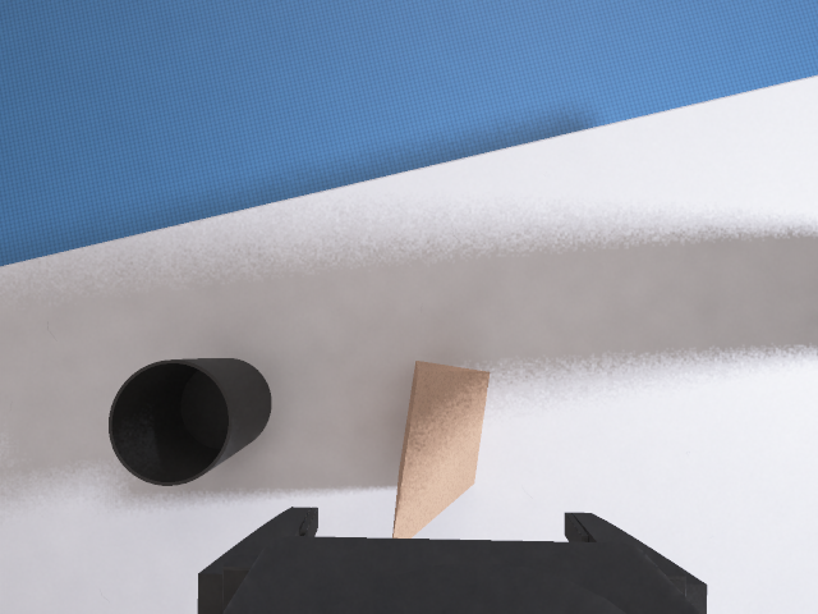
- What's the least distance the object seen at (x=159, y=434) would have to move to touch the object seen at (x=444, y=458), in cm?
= 9.5
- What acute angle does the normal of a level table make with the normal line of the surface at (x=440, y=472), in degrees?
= 67
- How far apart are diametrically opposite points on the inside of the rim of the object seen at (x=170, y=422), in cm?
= 6.4
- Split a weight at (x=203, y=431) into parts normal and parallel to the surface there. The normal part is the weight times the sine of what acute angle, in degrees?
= 90
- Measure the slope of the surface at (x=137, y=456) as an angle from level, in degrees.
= 90
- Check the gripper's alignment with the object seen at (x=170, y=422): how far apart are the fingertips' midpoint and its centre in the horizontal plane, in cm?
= 14.3
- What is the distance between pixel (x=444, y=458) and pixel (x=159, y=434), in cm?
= 18.3
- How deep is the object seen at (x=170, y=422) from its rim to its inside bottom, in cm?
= 7.3
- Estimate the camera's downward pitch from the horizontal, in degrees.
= 85
